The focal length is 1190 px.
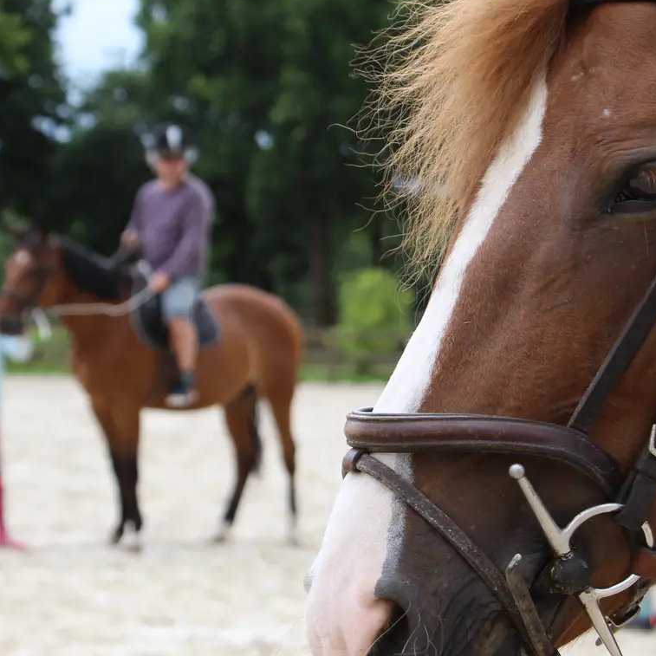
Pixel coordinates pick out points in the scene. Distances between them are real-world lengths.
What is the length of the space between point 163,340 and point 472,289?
785 centimetres

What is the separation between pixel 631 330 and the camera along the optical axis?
62.1 inches

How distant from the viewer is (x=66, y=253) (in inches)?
385

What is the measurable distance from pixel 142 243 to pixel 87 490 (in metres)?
3.31

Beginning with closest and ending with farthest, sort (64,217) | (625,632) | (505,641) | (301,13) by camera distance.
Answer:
(505,641) → (625,632) → (301,13) → (64,217)

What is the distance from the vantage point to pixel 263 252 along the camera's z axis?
4241cm

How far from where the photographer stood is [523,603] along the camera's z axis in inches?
59.8

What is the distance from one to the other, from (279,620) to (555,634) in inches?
203

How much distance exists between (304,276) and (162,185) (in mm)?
35735

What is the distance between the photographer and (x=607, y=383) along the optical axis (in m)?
1.57

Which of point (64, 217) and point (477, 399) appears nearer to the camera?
point (477, 399)

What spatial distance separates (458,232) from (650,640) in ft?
16.0

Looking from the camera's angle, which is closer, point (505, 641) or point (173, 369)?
point (505, 641)

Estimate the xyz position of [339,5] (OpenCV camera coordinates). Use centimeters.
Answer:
(34, -954, 3535)

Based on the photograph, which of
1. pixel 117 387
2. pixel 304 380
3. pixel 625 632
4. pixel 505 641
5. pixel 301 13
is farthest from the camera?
pixel 301 13

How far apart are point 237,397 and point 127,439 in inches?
56.0

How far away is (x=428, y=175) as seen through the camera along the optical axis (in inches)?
79.6

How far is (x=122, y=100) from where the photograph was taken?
4784 cm

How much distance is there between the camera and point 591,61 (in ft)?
5.53

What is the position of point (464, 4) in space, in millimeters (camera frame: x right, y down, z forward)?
(214, -508, 1873)

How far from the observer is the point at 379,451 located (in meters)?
1.59

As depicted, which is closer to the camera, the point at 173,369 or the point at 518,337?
the point at 518,337

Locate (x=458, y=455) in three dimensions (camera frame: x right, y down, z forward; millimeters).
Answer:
(173, 168, 1565)
